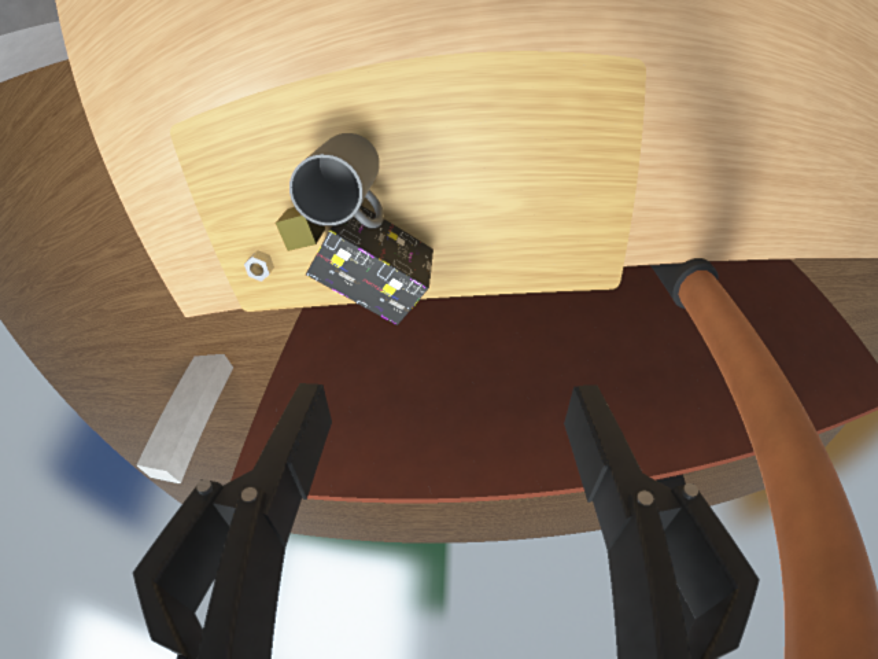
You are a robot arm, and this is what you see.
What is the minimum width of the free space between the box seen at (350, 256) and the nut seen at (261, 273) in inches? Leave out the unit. 4.0
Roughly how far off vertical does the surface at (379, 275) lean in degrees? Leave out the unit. 90
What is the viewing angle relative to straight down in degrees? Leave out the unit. 42
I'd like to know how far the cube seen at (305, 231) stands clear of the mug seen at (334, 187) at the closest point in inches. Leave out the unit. 1.3
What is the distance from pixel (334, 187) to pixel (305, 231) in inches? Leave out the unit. 2.7
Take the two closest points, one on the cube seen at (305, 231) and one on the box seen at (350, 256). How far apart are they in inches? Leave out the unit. 0.3
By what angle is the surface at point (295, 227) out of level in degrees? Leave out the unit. 0
